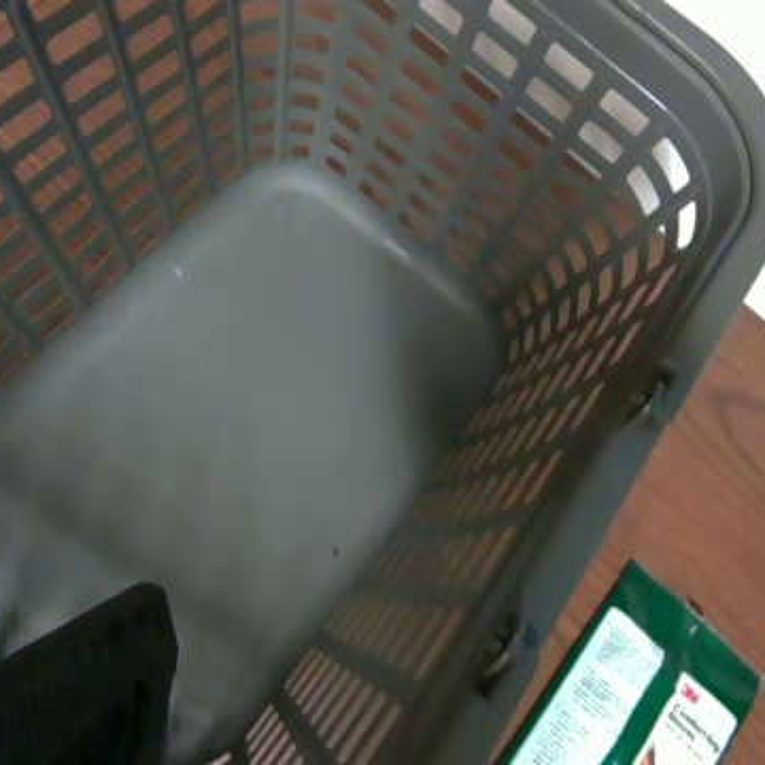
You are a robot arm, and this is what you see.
The packet, left of the hand or right of it? Format: JSON
Answer: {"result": "right"}
How far away from the fingertips is the grey basket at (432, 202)? In inches, please. Format: JSON
Answer: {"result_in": 16.4}
Would you say the end effector should go up or down, in its camera view, to point directly at the packet? Format: JSON
Answer: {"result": "down"}
